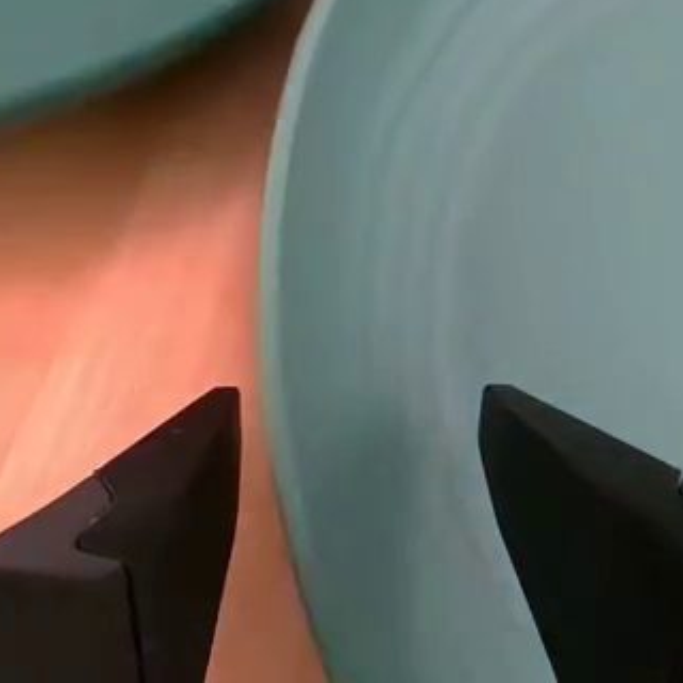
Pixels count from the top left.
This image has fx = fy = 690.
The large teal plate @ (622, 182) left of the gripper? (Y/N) N
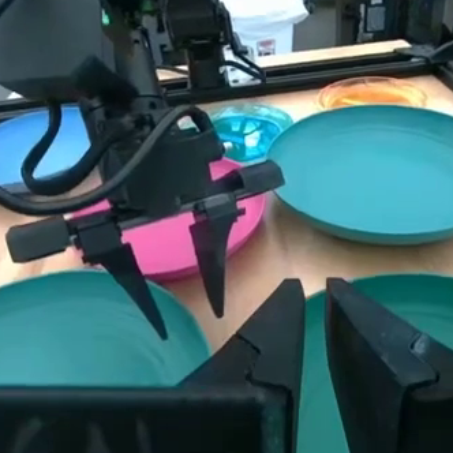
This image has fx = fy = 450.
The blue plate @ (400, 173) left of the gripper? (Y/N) N
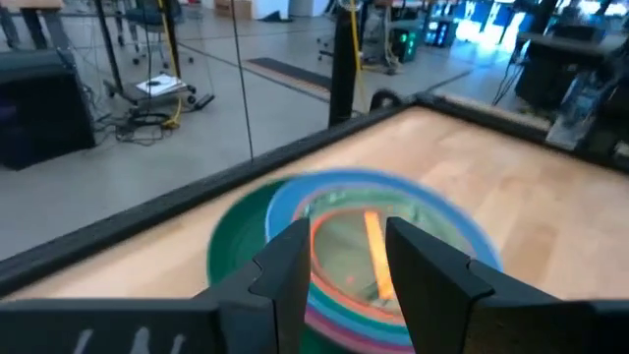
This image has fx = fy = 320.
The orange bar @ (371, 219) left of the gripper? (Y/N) N
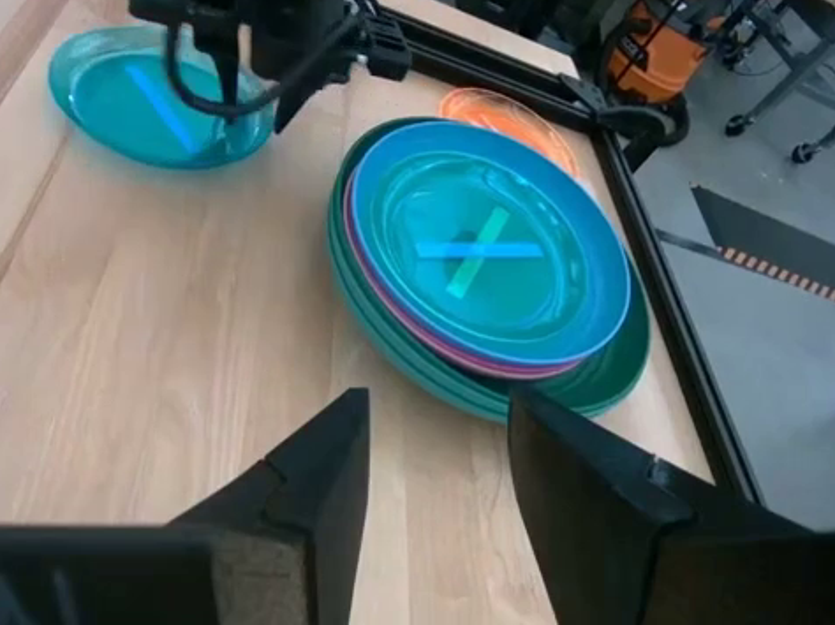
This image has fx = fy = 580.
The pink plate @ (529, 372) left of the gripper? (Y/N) N
